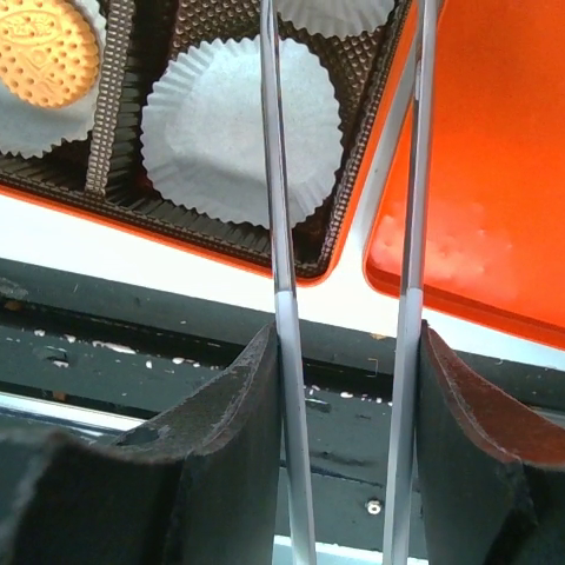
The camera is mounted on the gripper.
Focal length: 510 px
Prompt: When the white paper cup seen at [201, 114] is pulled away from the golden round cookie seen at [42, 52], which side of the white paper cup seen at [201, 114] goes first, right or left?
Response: Right.

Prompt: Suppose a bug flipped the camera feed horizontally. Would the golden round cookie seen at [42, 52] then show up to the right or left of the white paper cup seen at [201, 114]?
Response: Right.

